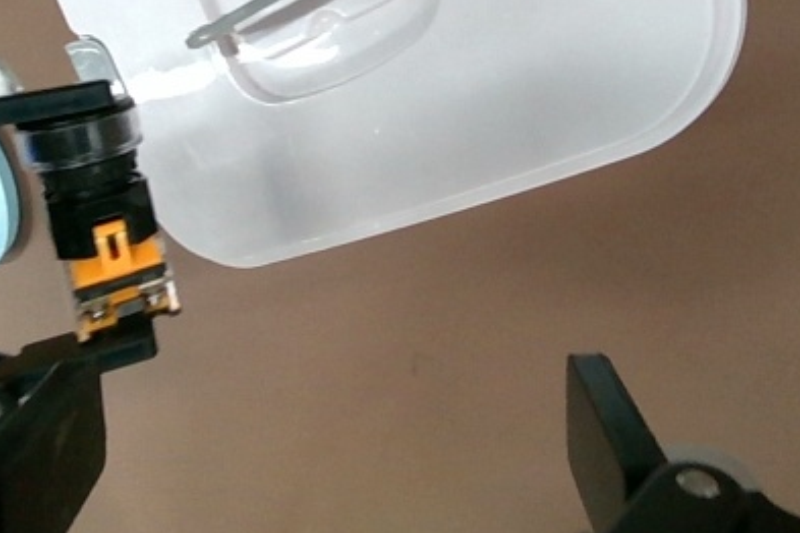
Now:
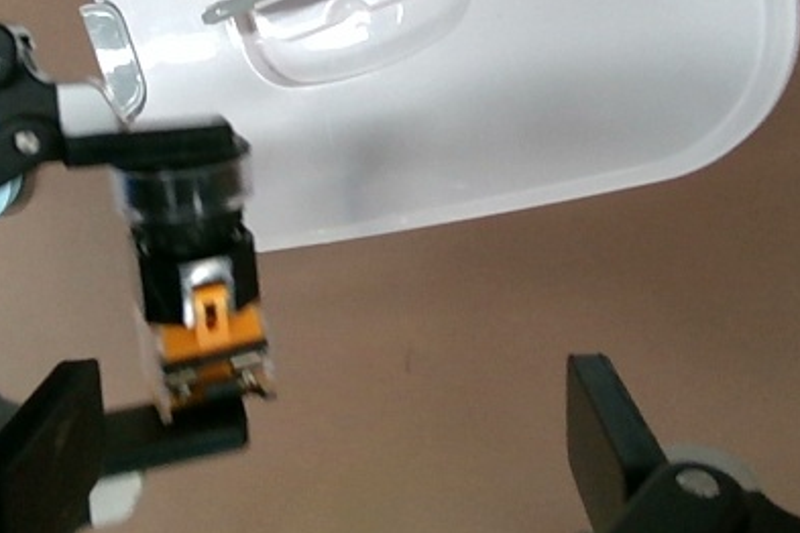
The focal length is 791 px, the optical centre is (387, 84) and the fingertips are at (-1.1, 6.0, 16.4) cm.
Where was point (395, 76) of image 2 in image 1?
[374, 83]
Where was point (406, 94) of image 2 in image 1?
[384, 100]
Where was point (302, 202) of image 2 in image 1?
[293, 213]
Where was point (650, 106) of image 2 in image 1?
[611, 91]
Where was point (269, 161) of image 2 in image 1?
[260, 176]
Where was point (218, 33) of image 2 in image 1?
[205, 59]
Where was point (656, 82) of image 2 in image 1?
[615, 67]
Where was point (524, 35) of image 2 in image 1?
[491, 32]
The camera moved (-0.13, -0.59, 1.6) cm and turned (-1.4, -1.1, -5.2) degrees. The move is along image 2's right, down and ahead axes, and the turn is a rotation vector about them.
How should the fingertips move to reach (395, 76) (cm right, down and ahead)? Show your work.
Match in image 1: (374, 83)
Lens distortion: small
Without the rotation = (374, 83) rotated by (1.4, 1.1, 5.2) degrees = (390, 63)
Shift in y = 63 - 76 = -13 px
Pixels from centre = 63 - 84 = -21 px
Depth = (focal length * move down - pixels from centre * move ahead) / shift = (791 * (-0.59) - (-21) * 1.6) / (-13) = (-466.69 - (-33.6)) / (-13) = -433.09 / (-13) = 33.3 cm
Right of the camera = (x - centre x) * depth / focal length = (395 - 387) * 33.3 / 791 = 0.3 cm
Down from the camera = (y - centre y) * depth / focal length = (76 - 84) * 33.3 / 791 = -0.3 cm
Offset = (right, down, depth) - fingertips = (0.3, -0.3, 33.3) - (-1.1, 6.0, 16.4) = (1.4, -6.3, 16.9) cm
If I closed now, would that point be between the fingertips? no
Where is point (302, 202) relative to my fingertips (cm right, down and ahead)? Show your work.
Match in image 1: (293, 213)
Lens distortion: small
Without the rotation = (293, 213) rotated by (1.4, 1.1, 5.2) degrees = (298, 185)
Shift in y = 185 - 202 = -17 px
Pixels from centre = 185 - 84 = 101 px
Depth = (focal length * move down - pixels from centre * move ahead) / shift = (791 * (-0.59) - 101 * 1.6) / (-17) = (-466.69 - 161.6) / (-17) = -628.29 / (-17) = 37.0 cm
Right of the camera = (x - centre x) * depth / focal length = (302 - 387) * 37.0 / 791 = -4.0 cm
Down from the camera = (y - centre y) * depth / focal length = (202 - 84) * 37.0 / 791 = 5.5 cm
Offset = (right, down, depth) - fingertips = (-4.0, 5.5, 37.0) - (-1.1, 6.0, 16.4) = (-2.9, -0.5, 20.6) cm
If I closed now, would that point be between the fingertips? no
